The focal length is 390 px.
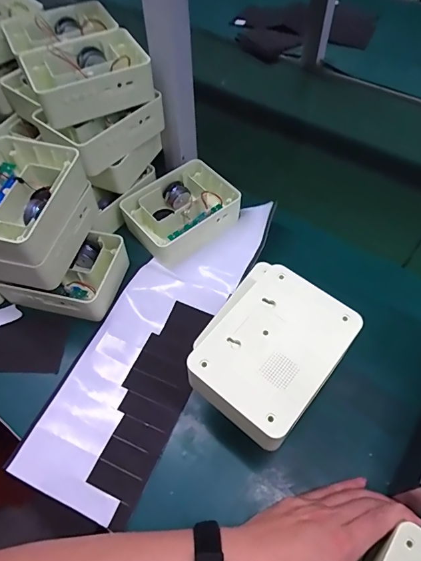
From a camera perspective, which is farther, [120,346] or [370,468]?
[120,346]

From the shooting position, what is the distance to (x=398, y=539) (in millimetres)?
313

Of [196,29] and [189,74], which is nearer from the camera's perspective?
[189,74]

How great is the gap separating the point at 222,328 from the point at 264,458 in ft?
0.491

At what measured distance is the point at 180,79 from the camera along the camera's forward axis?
499mm

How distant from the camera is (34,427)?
41.7 centimetres

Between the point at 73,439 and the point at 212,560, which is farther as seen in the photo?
the point at 73,439

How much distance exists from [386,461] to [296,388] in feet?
0.498

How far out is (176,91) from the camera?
50.9 cm

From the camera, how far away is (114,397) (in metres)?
0.436

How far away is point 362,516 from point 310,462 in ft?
0.252

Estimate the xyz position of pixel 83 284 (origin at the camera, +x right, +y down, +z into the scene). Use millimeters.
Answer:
(-157, 5, 487)

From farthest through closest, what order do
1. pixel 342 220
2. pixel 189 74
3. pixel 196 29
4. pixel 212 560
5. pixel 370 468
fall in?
pixel 196 29 → pixel 342 220 → pixel 189 74 → pixel 370 468 → pixel 212 560

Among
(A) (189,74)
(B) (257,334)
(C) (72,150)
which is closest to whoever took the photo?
(B) (257,334)

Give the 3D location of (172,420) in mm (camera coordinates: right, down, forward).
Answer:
(-41, 150, 421)

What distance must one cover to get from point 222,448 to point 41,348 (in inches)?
9.57

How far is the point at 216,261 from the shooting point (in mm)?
531

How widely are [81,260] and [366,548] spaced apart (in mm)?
428

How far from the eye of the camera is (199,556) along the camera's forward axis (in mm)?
293

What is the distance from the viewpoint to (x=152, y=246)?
0.507 metres

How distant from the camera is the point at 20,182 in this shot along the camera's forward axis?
1.452 feet

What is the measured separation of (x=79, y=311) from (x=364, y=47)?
825 millimetres

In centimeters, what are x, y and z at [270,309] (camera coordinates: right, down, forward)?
(5.6, 2.7, 36.8)
